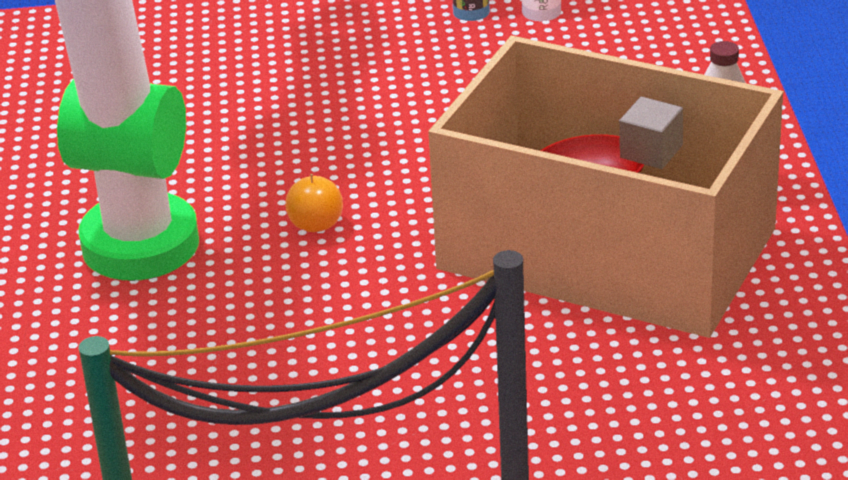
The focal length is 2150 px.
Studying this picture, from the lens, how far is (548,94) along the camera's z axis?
7.504ft

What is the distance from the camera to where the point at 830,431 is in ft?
6.557

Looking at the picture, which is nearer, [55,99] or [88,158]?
[88,158]

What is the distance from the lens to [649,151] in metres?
2.169

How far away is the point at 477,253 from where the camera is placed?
2.196 meters

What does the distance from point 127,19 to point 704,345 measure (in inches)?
25.45

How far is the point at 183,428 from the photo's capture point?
2.046 meters

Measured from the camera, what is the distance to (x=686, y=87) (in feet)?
7.226

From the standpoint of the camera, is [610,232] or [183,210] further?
[183,210]

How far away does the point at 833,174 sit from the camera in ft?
12.012

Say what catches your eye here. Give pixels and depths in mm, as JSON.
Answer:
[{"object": "block", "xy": [651, 132], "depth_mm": 2153}]

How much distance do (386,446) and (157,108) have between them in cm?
42.1

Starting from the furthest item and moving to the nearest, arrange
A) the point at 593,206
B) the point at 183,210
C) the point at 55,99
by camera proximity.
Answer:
the point at 55,99 > the point at 183,210 > the point at 593,206

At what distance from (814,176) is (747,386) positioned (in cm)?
36.8

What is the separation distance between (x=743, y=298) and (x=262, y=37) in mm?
764

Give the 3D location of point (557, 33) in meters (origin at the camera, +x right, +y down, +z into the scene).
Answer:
(0.162, -0.250, 2.610)

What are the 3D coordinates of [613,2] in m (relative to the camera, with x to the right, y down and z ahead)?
(0.235, -0.294, 2.664)

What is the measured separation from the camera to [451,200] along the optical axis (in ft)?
7.124
